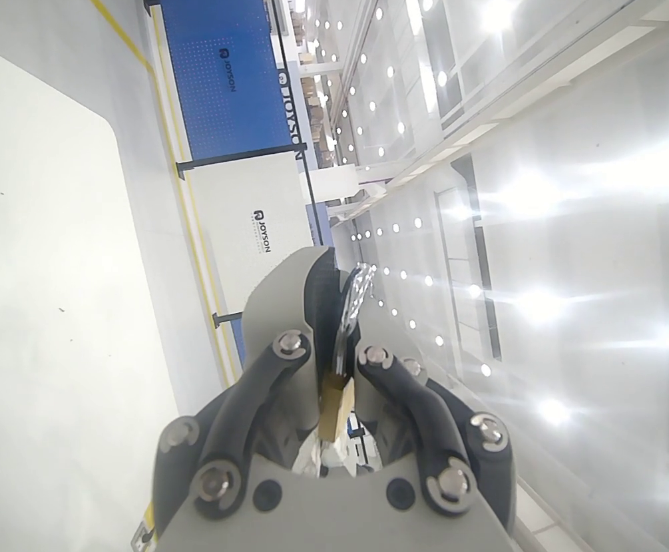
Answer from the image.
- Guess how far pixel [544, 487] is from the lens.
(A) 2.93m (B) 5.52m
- (B) 5.52m
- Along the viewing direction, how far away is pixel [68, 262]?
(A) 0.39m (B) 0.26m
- (A) 0.39m
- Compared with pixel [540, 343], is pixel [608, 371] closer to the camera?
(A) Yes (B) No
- (A) Yes
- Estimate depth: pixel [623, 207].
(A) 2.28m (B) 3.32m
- (B) 3.32m
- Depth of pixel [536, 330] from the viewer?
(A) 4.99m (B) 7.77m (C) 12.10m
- (A) 4.99m
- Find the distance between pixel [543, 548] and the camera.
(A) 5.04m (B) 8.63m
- (A) 5.04m
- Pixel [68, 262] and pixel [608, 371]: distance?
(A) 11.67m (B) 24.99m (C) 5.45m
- (C) 5.45m
